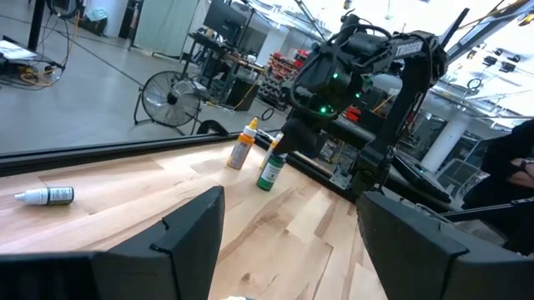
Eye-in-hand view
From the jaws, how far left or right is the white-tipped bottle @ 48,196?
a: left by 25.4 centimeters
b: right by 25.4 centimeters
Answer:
a
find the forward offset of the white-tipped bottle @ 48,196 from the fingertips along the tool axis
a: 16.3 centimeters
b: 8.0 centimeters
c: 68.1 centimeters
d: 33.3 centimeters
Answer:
a
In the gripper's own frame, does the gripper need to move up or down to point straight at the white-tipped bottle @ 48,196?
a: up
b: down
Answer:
b
